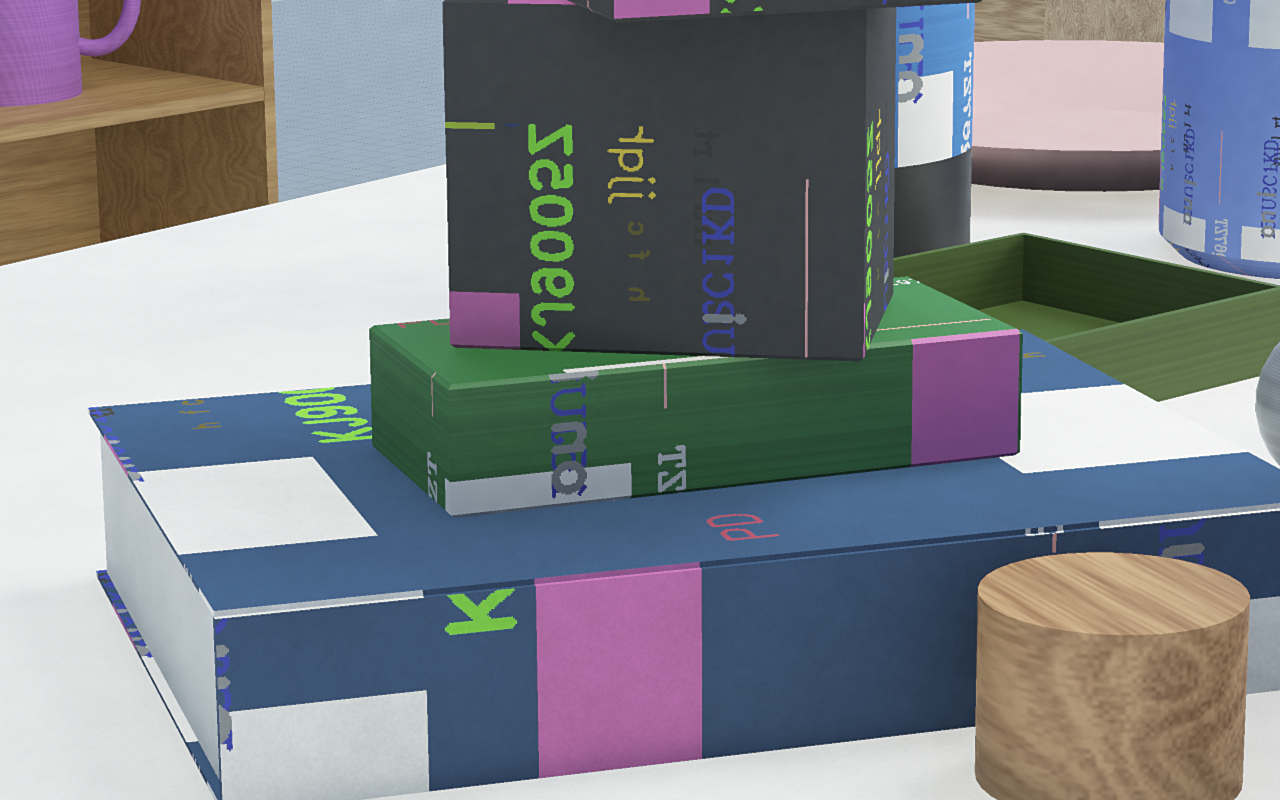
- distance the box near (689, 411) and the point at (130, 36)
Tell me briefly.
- It comes to 1.515 m.
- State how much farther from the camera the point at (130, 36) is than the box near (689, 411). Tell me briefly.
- Something like 1.464 m.
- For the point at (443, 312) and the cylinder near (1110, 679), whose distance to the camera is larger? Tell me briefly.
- Looks like the point at (443, 312).
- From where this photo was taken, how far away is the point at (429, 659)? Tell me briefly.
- Approximately 0.559 m.
